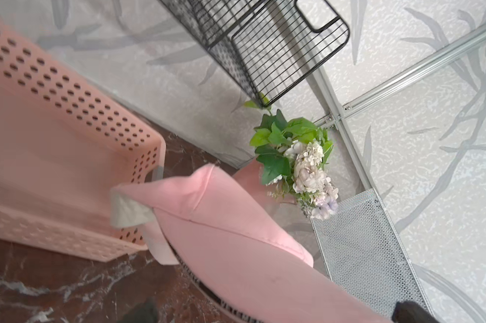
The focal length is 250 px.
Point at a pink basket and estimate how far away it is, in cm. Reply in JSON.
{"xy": [30, 143], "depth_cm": 34.0}
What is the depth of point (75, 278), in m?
0.326
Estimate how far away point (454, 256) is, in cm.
59.5
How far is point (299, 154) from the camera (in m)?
0.462
